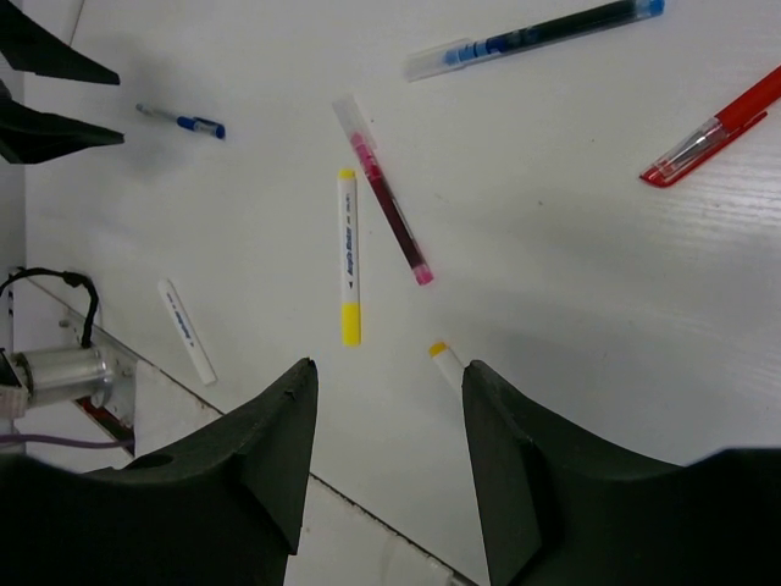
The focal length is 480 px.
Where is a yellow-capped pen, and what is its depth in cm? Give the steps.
Position in the image: (348, 188)
Opposite edges: (347, 169), (351, 345)
Apparent size = sqrt((351 - 347)^2 + (345 - 169)^2) = 176 px
Real size ≈ 12.3 cm
Depth = focal length * real size / apparent size = 480 * 12.3 / 176 = 33.5 cm
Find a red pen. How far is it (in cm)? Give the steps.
Position in the image: (747, 110)
Opposite edges: (709, 120), (727, 144)
Apparent size = sqrt((727 - 709)^2 + (144 - 120)^2) = 30 px
Real size ≈ 1.3 cm
Depth = focal length * real size / apparent size = 480 * 1.3 / 30 = 20.8 cm
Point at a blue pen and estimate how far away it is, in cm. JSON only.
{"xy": [197, 125], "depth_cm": 42.4}
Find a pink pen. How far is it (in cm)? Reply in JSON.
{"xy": [345, 106], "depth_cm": 33.1}
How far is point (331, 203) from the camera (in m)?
0.346
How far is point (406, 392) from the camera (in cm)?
32.1
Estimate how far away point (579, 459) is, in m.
0.073
